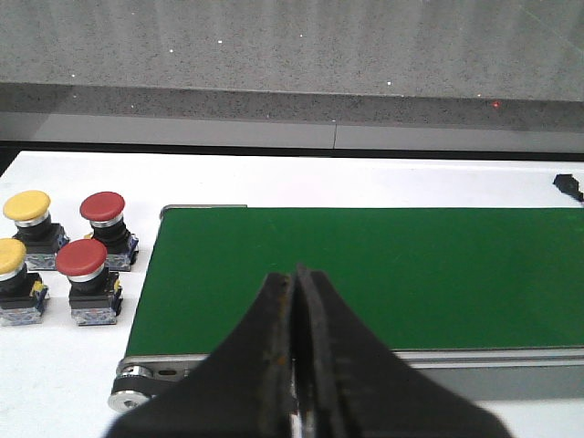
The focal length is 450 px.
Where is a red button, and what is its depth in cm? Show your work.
Location: (102, 205)
Edges: (80, 206), (123, 206)
Apparent span = 123 - 80 = 43 px
Actual span ~ 3.7 cm
Distance from the camera = focal length * actual span / apparent span = 450 * 3.7 / 43 = 38.7 cm
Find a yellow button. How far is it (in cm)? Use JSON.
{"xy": [29, 204], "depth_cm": 39.9}
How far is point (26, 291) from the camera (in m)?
0.37
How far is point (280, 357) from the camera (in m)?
0.08
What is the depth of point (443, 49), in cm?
65.8
